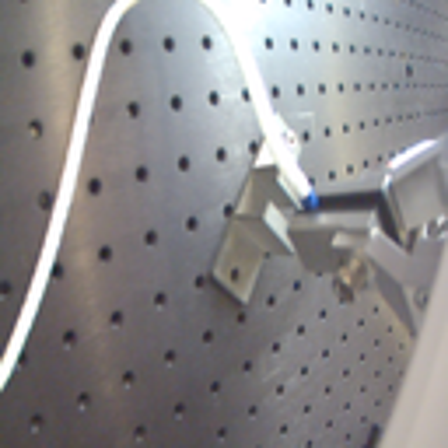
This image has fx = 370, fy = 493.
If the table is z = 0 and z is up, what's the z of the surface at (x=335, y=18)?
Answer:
0 mm
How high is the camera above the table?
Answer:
167 mm
